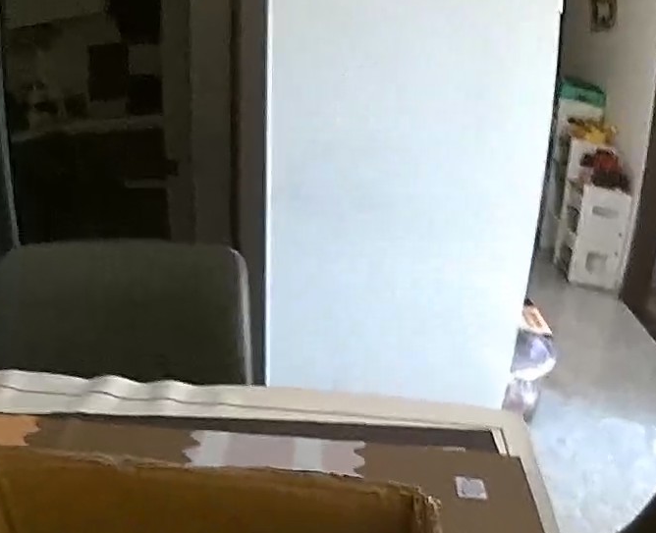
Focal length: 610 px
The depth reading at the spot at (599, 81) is 12 feet.
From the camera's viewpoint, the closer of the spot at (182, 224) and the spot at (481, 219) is the spot at (481, 219).
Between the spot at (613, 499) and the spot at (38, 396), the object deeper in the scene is the spot at (613, 499).
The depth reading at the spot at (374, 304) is 5 feet.
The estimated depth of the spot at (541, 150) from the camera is 4 feet.
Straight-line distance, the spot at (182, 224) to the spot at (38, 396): 4 feet.
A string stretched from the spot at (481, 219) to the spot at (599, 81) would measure 10 feet.
